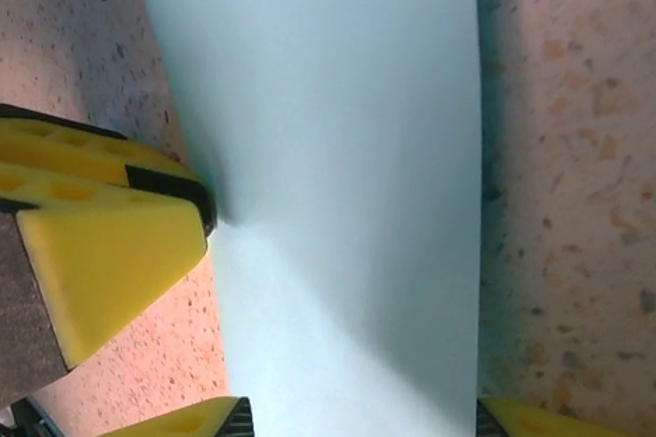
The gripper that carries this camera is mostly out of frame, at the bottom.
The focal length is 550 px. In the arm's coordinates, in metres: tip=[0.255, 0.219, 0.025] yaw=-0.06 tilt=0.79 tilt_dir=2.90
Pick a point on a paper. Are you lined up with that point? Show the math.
Paper: pixel (311, 3)
Going straight down, the gripper lands at: (426, 376)
Offset right in the picture ~ -0.028 m
Offset up in the picture ~ 0.067 m
Picture right, in the arm's axes = (cos(yaw), sin(yaw)) = (cos(-0.06), sin(-0.06)) = (0.998, -0.060)
Picture up, in the arm's axes = (-sin(yaw), cos(yaw)) = (0.060, 0.998)
Move = offset right * picture right + offset up * picture up = -0.028 * (0.998, -0.060) + 0.067 * (0.060, 0.998) = (-0.024, 0.069) m
Goal = tip + move = (0.255, 0.219) + (-0.024, 0.069) = (0.231, 0.288) m
Length of the move = sqrt((-0.024)**2 + 0.069**2) = 0.073 m
Lined up (within 0.02 m)? 0.073 >= 0.02, so no
